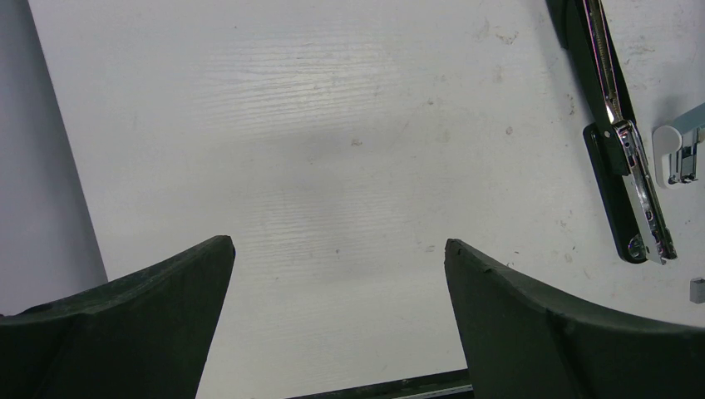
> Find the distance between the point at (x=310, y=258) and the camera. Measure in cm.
Roughly 32.6 cm.
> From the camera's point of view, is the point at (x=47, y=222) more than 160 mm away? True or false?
true
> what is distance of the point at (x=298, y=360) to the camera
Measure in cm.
It's roughly 34.9 cm from the lens.
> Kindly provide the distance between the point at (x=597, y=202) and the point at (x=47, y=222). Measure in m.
approx 0.492 m
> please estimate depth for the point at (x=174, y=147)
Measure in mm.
The camera is 292 mm from the point at (x=174, y=147).
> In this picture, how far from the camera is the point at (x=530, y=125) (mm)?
The point at (x=530, y=125) sits about 320 mm away.
